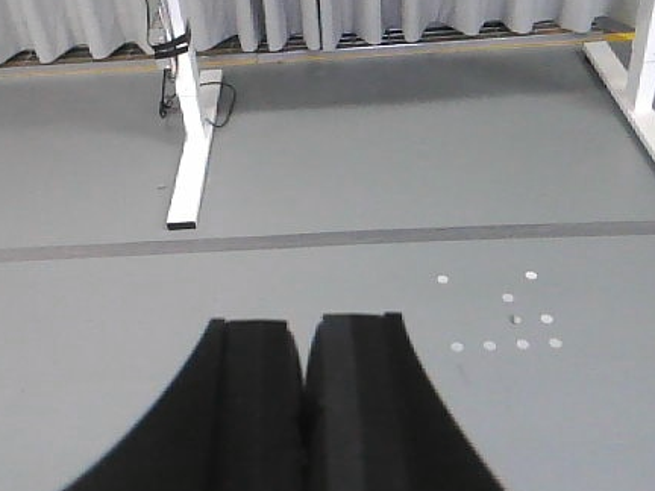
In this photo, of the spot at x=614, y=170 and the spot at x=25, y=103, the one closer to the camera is the spot at x=614, y=170.
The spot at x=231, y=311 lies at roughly 1.32 meters from the camera.
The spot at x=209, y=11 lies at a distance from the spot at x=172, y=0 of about 0.55 meters.
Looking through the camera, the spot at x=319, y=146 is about 1.75 meters away.
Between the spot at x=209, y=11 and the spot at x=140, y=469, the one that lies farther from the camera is the spot at x=209, y=11.
